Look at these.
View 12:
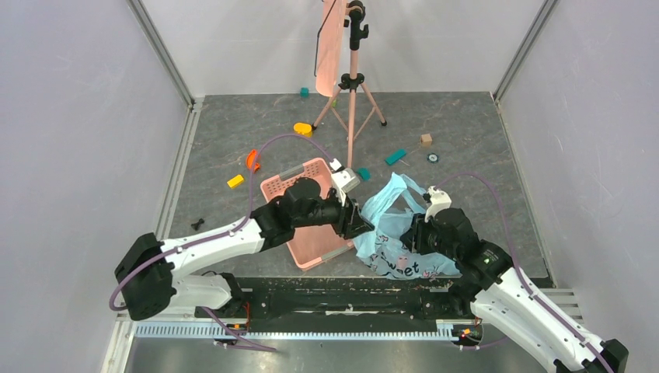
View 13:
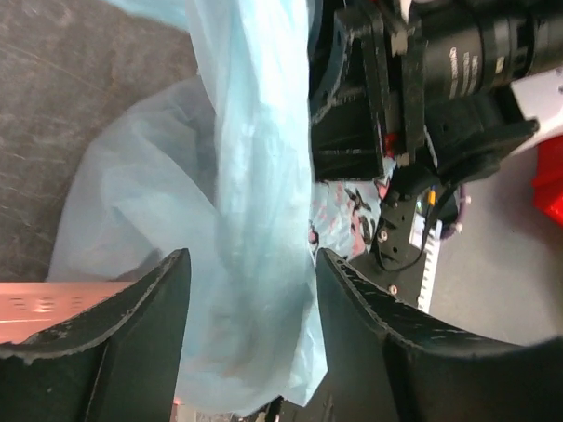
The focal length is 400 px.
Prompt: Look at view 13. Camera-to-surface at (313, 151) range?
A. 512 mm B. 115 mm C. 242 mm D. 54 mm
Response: C.

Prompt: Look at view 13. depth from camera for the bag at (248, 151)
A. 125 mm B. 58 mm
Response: A.

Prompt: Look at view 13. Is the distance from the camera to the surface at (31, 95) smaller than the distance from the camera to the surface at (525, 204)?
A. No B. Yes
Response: B.

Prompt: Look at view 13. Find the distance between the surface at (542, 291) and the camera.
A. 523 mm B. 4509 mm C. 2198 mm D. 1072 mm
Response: A.

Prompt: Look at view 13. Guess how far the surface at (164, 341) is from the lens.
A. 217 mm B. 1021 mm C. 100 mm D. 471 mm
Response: C.

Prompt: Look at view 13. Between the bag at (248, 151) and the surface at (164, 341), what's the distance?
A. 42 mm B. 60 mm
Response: B.

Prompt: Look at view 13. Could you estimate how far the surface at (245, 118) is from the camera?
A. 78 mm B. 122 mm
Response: B.

